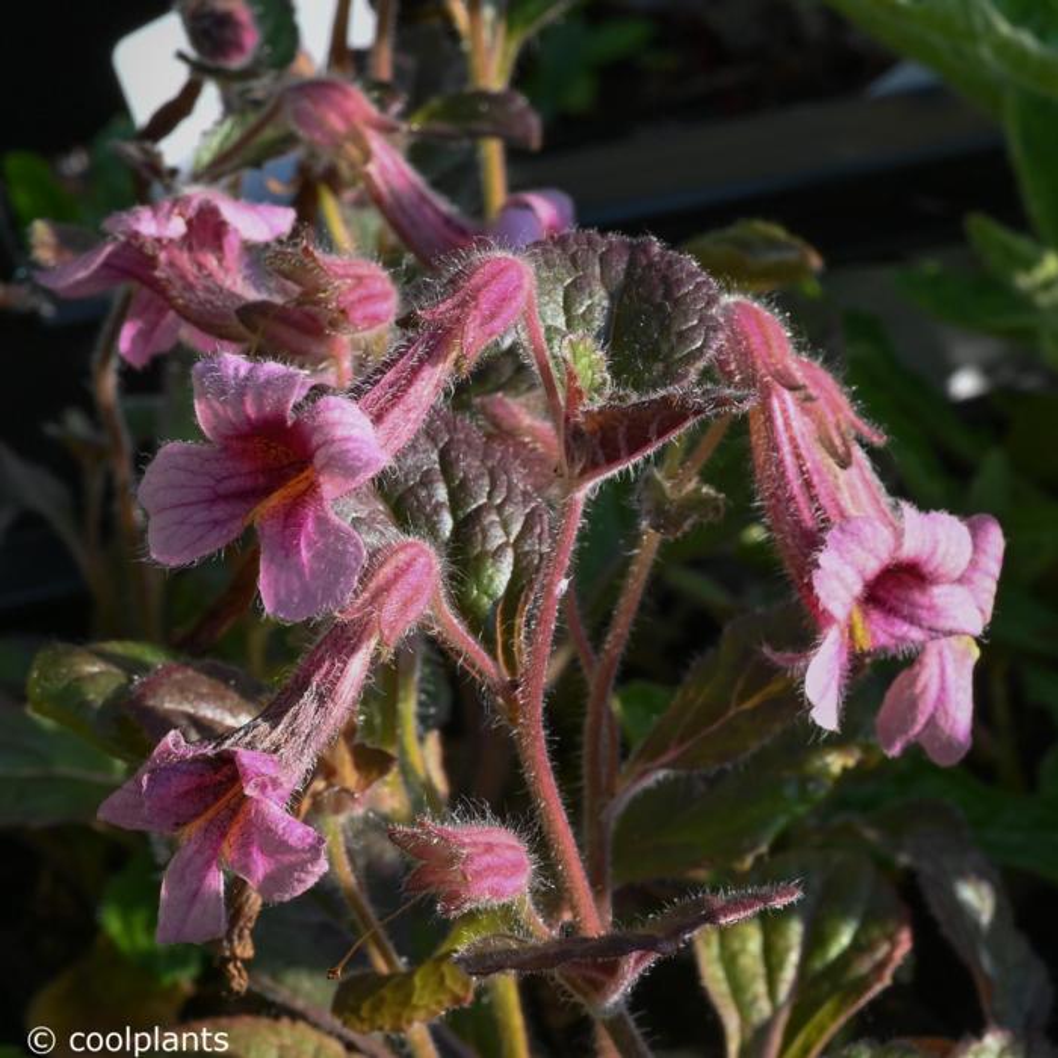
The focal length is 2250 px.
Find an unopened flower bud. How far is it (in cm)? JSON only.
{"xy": [464, 863], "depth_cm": 23.8}
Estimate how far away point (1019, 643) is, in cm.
38.7
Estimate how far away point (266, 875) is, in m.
0.223
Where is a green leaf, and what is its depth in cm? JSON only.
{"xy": [723, 813], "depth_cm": 29.9}
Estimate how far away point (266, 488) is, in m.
0.230
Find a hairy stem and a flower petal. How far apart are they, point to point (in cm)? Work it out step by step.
Hairy stem: pixel (538, 735), depth ≈ 24.8 cm
Flower petal: pixel (200, 499), depth ≈ 23.0 cm
Gap in the image plane ≈ 4.3 cm
Depth gap = 24.8 − 23.0 = 1.8 cm
Straight-line distance = √(gap in the image plane² + depth gap²) = √(4.3² + 1.8²) = 4.7 cm
